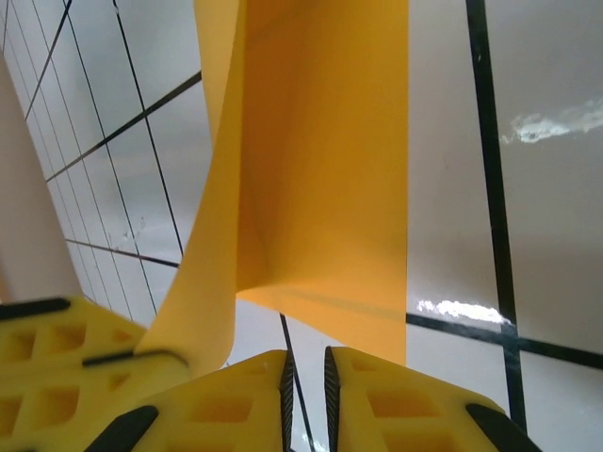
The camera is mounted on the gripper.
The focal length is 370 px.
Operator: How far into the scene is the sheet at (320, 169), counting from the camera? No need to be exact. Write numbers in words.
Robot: One hundred twenty-seven millimetres.
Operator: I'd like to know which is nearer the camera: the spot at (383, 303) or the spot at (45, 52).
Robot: The spot at (383, 303).
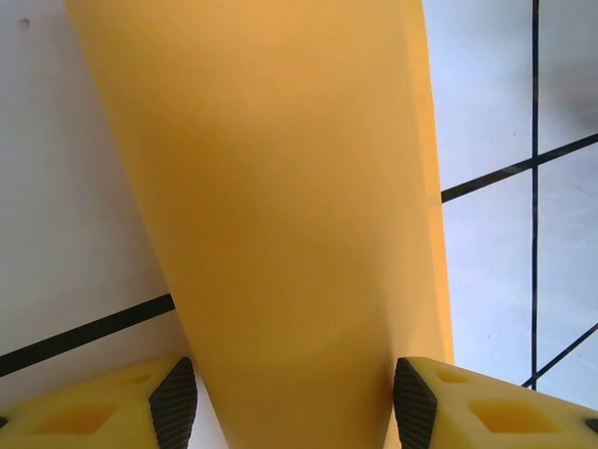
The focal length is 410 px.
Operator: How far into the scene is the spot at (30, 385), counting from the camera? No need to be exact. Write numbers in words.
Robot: Seventy-six millimetres.
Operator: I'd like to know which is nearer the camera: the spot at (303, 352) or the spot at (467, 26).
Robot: The spot at (303, 352).
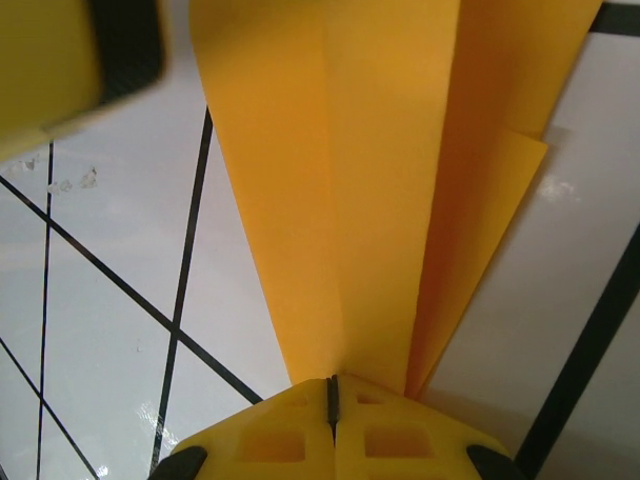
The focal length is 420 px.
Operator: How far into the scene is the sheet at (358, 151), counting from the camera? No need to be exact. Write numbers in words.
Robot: Seventy-eight millimetres.
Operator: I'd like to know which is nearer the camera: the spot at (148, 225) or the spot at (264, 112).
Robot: The spot at (264, 112).
